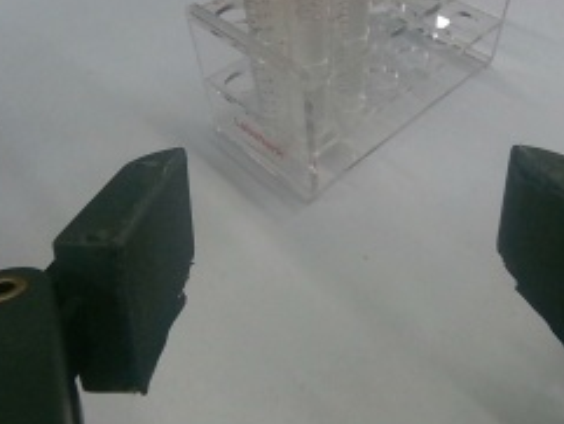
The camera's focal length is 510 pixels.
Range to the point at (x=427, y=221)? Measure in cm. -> 23.3 cm
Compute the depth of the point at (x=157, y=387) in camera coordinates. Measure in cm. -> 19.7 cm
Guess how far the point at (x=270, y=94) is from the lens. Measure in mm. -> 214 mm
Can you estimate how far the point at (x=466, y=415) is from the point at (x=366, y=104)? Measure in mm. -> 139 mm
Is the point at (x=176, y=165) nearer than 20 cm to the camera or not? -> Yes
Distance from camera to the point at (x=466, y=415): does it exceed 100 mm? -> Yes
